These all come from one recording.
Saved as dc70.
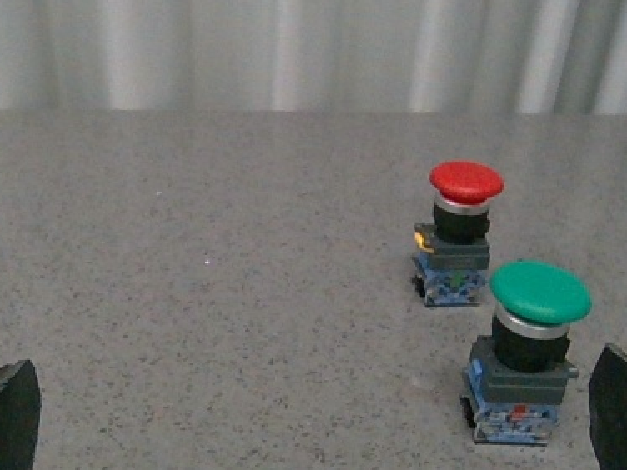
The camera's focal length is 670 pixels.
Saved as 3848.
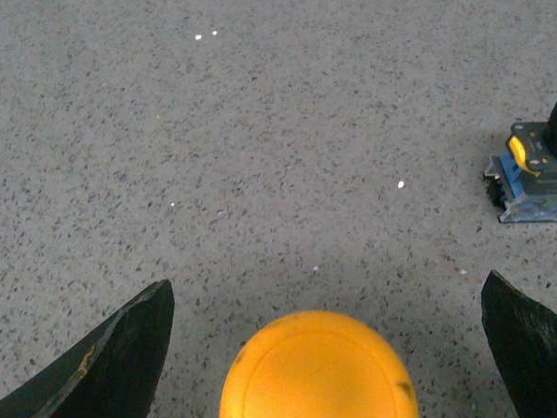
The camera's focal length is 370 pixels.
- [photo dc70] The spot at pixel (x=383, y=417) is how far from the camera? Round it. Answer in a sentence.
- Along the camera's viewing axis, the spot at pixel (x=383, y=417) is 30 cm out.
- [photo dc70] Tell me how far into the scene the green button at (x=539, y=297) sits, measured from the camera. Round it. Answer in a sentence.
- From where the picture was taken, the green button at (x=539, y=297) is about 26 cm away.
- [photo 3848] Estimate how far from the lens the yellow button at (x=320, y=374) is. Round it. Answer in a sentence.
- The z-distance from the camera to the yellow button at (x=320, y=374) is 7 cm.
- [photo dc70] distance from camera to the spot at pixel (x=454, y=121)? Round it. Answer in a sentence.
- Looking through the camera, the spot at pixel (x=454, y=121) is about 69 cm away.
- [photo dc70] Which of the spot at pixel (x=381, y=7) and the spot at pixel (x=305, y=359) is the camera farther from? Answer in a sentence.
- Out of the spot at pixel (x=381, y=7) and the spot at pixel (x=305, y=359), the one further from the camera is the spot at pixel (x=381, y=7).
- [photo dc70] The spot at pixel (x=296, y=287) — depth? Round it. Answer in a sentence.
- Relative to the camera, the spot at pixel (x=296, y=287) sits at a depth of 39 cm.
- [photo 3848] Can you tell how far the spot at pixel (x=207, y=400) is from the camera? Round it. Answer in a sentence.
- The camera's distance to the spot at pixel (x=207, y=400) comes out to 14 cm.
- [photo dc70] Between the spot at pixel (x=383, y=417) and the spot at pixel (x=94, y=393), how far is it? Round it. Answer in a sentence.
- The spot at pixel (x=94, y=393) and the spot at pixel (x=383, y=417) sit about 13 cm from each other.
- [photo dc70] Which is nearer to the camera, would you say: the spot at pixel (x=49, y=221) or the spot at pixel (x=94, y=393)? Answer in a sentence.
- Between the spot at pixel (x=49, y=221) and the spot at pixel (x=94, y=393), the lens is nearest to the spot at pixel (x=94, y=393).
